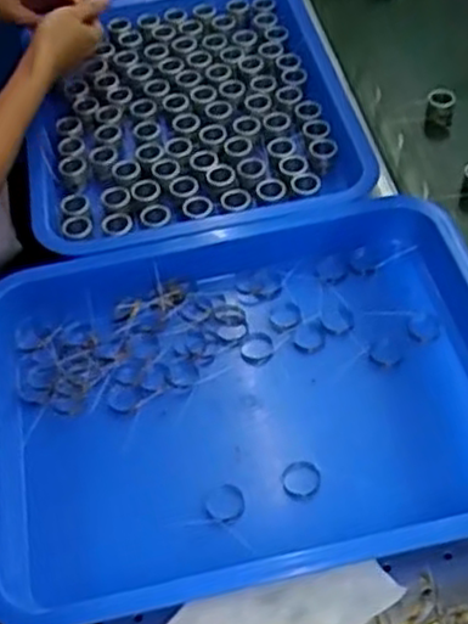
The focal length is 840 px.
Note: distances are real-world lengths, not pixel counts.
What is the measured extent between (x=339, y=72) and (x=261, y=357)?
1.236 feet

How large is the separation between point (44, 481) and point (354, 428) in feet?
0.716

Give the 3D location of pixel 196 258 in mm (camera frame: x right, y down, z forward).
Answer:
(-30, -42, 672)

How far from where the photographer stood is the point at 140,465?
577 millimetres

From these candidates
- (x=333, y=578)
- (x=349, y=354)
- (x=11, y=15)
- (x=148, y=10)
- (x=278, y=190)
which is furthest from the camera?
(x=148, y=10)

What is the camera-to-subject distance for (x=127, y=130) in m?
0.779

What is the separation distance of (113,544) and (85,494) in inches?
1.76

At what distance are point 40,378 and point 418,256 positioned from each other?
0.312 meters

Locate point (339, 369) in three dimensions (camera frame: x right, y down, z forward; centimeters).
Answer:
(7.8, 4.3, 61.9)

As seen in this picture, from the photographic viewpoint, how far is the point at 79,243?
67.5 cm

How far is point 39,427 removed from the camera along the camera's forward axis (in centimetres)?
60.3

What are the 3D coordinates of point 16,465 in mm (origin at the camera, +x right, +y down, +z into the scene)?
(-155, 110, 597)

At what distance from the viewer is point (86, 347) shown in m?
0.642

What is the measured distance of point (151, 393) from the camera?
61.1 centimetres

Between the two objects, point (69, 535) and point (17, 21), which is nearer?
point (69, 535)

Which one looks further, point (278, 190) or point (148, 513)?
point (278, 190)

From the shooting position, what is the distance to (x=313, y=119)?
2.499 feet

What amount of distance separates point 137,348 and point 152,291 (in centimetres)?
5.3

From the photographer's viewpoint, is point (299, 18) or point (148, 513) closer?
point (148, 513)

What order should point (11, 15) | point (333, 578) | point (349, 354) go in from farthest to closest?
point (11, 15), point (349, 354), point (333, 578)

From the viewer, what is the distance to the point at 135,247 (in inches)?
26.30

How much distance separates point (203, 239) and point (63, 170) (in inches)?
6.45

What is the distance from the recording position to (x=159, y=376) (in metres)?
0.622
